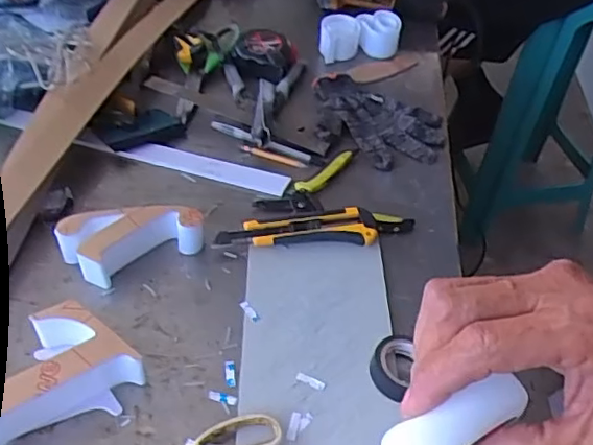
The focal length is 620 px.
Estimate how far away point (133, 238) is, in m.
0.604
